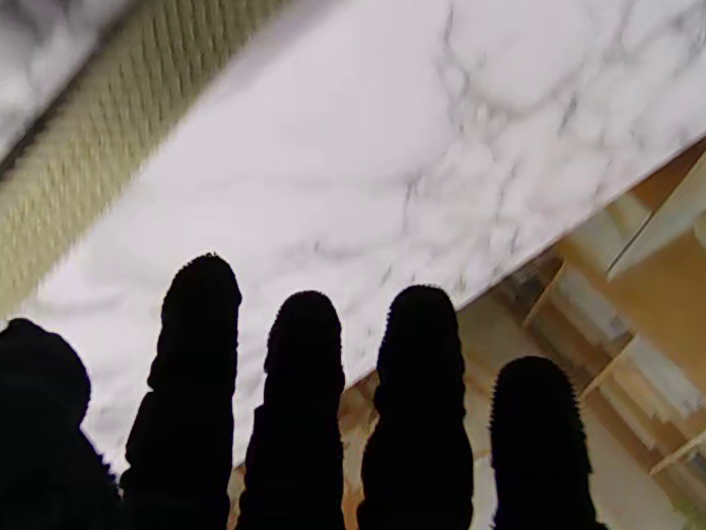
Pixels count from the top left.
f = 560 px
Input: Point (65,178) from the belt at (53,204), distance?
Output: about 1.0 centimetres
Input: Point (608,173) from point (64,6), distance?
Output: about 41.7 centimetres
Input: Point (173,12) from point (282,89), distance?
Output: about 5.0 centimetres
